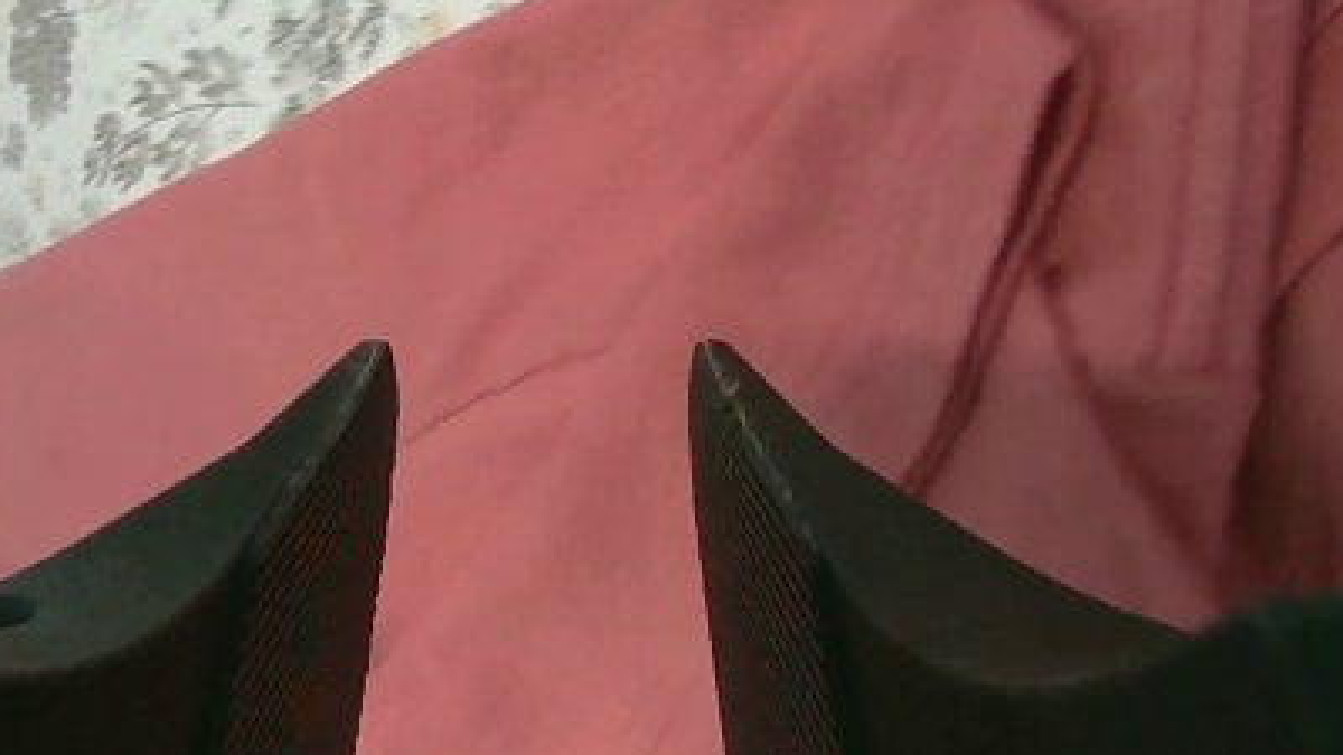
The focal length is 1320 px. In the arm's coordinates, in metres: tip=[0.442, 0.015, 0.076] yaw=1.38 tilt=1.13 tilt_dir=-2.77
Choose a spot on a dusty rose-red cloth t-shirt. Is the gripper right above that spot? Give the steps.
Dusty rose-red cloth t-shirt: at (1123, 125)
Where the gripper would land: (846, 334)
Offset right in the image ≈ 0.038 m
Offset up in the image ≈ 0.028 m
Image right, in the arm's axes = (cos(yaw), sin(yaw)) = (cos(1.38), sin(1.38)) = (0.190, 0.982)
Image up, in the arm's axes = (-sin(yaw), cos(yaw)) = (-0.982, 0.190)
Move = offset right × image right + offset up × image up = 0.038 × (0.190, 0.982) + 0.028 × (-0.982, 0.190) = (-0.020, 0.043) m
Goal = tip + move = (0.442, 0.015) + (-0.020, 0.043) = (0.422, 0.058) m
Distance to move = √((-0.020)² + 0.043²) = 0.047 m
Lined up (within 0.02 m)? 0.047 ≥ 0.02, so no
